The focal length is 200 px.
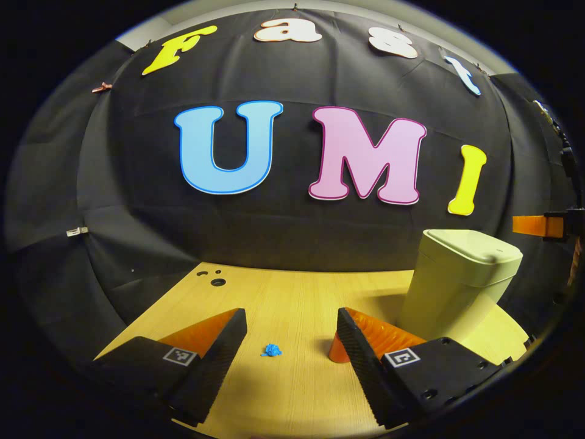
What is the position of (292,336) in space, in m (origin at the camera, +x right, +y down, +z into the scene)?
(0.000, 0.294, 0.360)

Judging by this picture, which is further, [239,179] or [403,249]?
[403,249]

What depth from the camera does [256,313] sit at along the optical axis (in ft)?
1.437

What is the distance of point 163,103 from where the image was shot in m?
0.438

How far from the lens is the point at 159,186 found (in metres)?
0.519

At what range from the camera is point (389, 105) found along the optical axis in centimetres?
43.6

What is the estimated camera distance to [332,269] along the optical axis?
0.641m

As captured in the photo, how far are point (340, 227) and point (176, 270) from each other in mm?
629

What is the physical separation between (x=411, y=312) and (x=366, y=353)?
1.170ft

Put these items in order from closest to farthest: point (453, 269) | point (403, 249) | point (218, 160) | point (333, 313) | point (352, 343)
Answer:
point (352, 343) → point (453, 269) → point (333, 313) → point (218, 160) → point (403, 249)

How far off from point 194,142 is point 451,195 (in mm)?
797

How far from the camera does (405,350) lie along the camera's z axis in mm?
63

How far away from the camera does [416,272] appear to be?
330 mm

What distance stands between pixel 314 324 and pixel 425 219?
0.479 m

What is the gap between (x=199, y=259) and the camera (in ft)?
2.134

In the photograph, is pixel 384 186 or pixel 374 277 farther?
pixel 374 277

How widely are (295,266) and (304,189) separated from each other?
29.6 centimetres

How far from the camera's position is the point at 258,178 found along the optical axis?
51.9 centimetres

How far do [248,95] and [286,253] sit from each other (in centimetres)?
57.3

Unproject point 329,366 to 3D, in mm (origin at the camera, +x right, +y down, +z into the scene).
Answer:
(72, 319, 269)

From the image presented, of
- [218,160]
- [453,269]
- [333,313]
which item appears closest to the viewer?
[453,269]

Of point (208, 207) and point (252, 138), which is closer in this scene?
point (252, 138)

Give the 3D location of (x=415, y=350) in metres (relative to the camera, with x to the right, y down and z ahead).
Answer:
(0.062, 0.073, 0.061)
